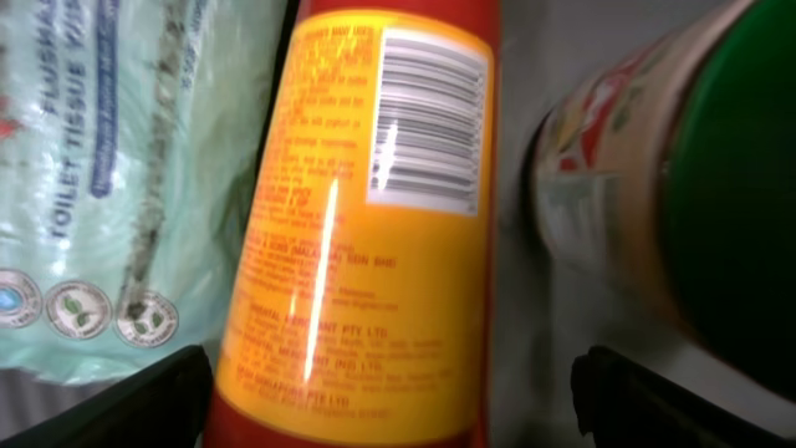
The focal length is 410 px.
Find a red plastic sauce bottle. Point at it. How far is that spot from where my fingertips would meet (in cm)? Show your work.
Where the fingertips would meet: pixel (395, 367), depth ≈ 9.5 cm
Red plastic sauce bottle: pixel (352, 362), depth ≈ 6.4 cm
Ahead = object depth − fingertip depth = 6.4 − 9.5 = -3.1 cm
Right of the fingertips ≈ -0.6 cm
Down from the fingertips ≈ -1.2 cm
Straight-line distance = √(ahead² + right² + down²) = √((-3.1)² + (-0.6)² + (-1.2)²) = 3.4 cm
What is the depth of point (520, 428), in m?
0.127
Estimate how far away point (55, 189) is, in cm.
9.1
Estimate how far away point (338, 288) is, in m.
0.064
